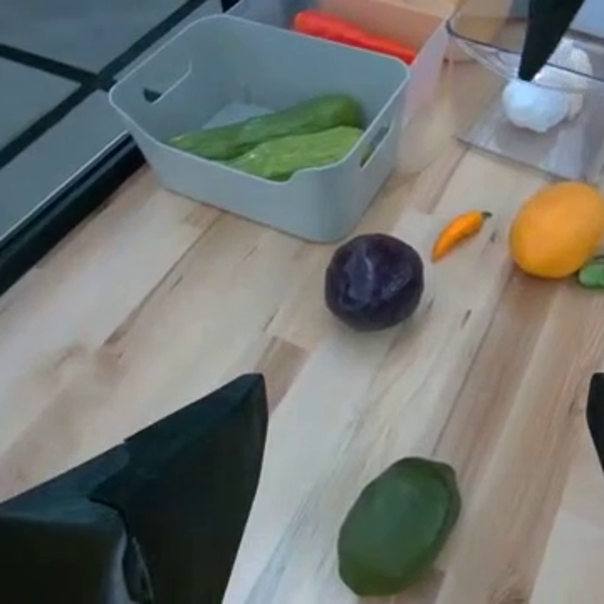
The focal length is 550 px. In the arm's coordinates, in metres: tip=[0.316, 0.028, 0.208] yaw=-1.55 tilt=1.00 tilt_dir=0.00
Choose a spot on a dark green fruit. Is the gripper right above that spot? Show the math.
Dark green fruit: at (400, 520)
Going straight down, the gripper lands at: (392, 580)
Error right in the picture ≈ 0.004 m
Error up in the picture ≈ 0.025 m
Picture right, in the arm's axes = (cos(yaw), sin(yaw)) = (cos(-1.55), sin(-1.55)) = (0.021, -1.000)
Picture up, in the arm's axes = (-sin(yaw), cos(yaw)) = (1.000, 0.021)
Move = error right × picture right + error up × picture up = 0.004 × (0.021, -1.000) + 0.025 × (1.000, 0.021) = (0.025, -0.003) m
Target = tip + move = (0.316, 0.028) + (0.025, -0.003) = (0.341, 0.025) m
Distance to move = √(0.025² + (-0.003)²) = 0.025 m
Lined up (within 0.02 m)? 0.025 ≥ 0.02, so no
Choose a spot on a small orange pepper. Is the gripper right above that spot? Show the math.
Small orange pepper: at (467, 223)
Going straight down, the gripper lands at: (392, 580)
Error right in the picture ≈ 0.061 m
Error up in the picture ≈ 0.246 m
Picture right, in the arm's axes = (cos(yaw), sin(yaw)) = (cos(-1.55), sin(-1.55)) = (0.021, -1.000)
Picture up, in the arm's axes = (-sin(yaw), cos(yaw)) = (1.000, 0.021)
Move = error right × picture right + error up × picture up = 0.061 × (0.021, -1.000) + 0.246 × (1.000, 0.021) = (0.247, -0.056) m
Target = tip + move = (0.316, 0.028) + (0.247, -0.056) = (0.563, -0.028) m
Distance to move = √(0.247² + (-0.056)²) = 0.253 m
Lined up (within 0.02 m)? 0.253 ≥ 0.02, so no
